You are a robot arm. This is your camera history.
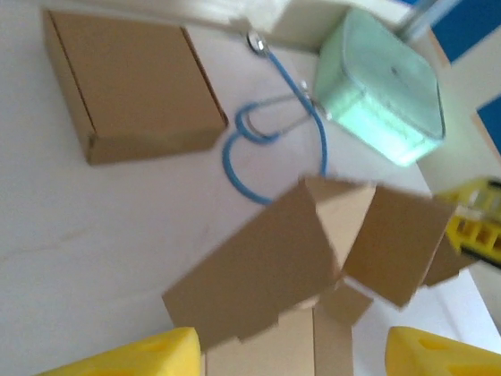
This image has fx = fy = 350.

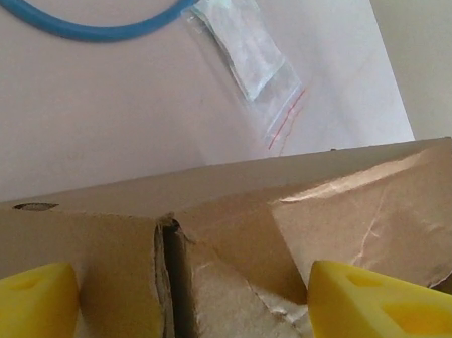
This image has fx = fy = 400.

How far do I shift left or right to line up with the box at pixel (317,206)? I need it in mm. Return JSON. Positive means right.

{"right_mm": 32}

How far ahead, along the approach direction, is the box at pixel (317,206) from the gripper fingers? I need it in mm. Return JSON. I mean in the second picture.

{"estimate_mm": 13}

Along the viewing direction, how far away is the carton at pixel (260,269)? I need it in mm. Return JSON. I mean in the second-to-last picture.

{"estimate_mm": 175}

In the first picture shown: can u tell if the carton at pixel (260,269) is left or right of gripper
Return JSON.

{"estimate": "left"}

